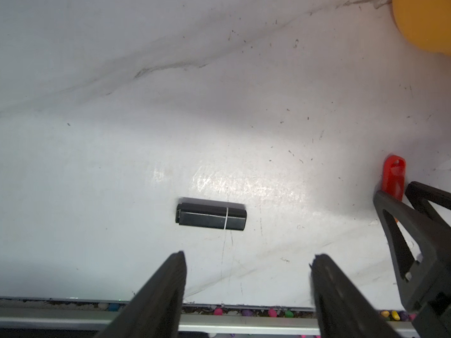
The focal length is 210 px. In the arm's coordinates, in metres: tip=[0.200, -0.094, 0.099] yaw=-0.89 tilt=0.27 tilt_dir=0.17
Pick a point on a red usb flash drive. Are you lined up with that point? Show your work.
Red usb flash drive: at (394, 169)
Spot straight below the gripper: (239, 185)
Gap right in the picture ≈ 0.135 m
Gap up in the picture ≈ 0.009 m
Picture right, in the arm's axes = (cos(yaw), sin(yaw)) = (cos(-0.89), sin(-0.89)) = (0.629, -0.777)
Picture up, in the arm's axes = (-sin(yaw), cos(yaw)) = (0.777, 0.629)
Move = gap right × picture right + gap up × picture up = 0.135 × (0.629, -0.777) + 0.009 × (0.777, 0.629) = (0.092, -0.099) m
Target = tip + move = (0.200, -0.094) + (0.092, -0.099) = (0.292, -0.193) m
Distance to move = √(0.092² + (-0.099)²) = 0.135 m
Lined up (within 0.02 m)? 0.135 ≥ 0.02, so no
